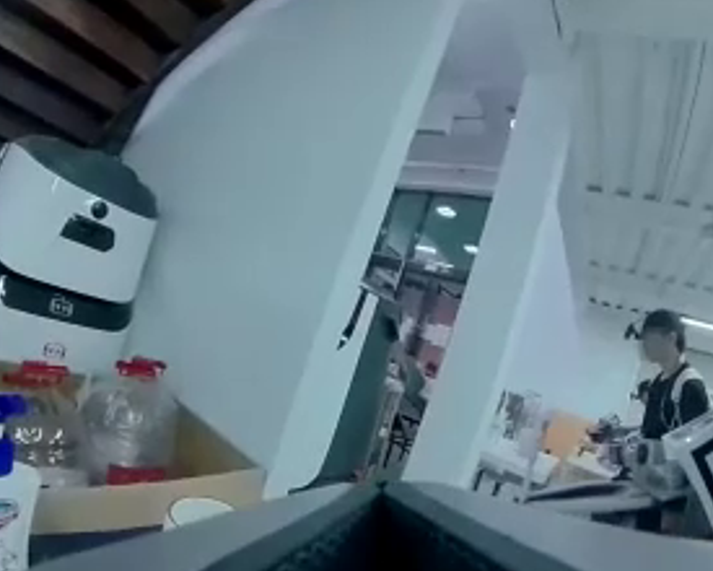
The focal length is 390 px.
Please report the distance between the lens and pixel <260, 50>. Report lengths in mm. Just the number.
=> 1518
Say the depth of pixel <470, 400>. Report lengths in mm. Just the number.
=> 1499
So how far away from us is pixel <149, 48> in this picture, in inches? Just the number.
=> 63.3
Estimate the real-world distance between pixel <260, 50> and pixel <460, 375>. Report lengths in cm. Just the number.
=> 160.7
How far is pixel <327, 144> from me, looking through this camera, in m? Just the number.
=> 1.093
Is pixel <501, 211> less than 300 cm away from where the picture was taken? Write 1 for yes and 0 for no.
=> 1
